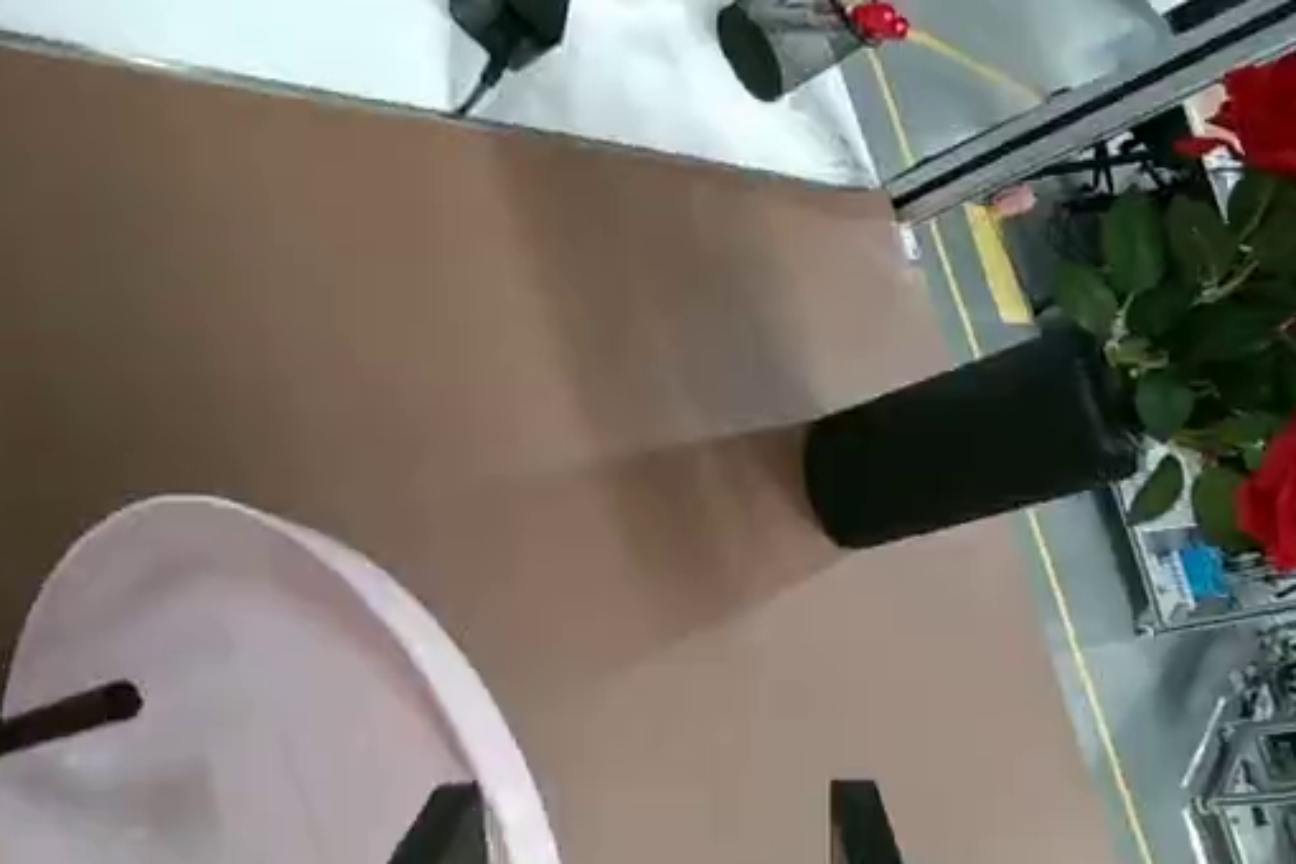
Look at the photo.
- How wide is the black vase from the gripper's point of view?
(A) 33.8 cm
(B) 17.1 cm
(C) 4.4 cm
(D) 8.7 cm
- (D)
- Depth of the black vase from the viewer?
(A) 11.7 cm
(B) 32.9 cm
(C) 55.3 cm
(D) 19.6 cm
- (C)
- How long is the black vase from one end to the other?
(A) 33.2 cm
(B) 19.8 cm
- (B)
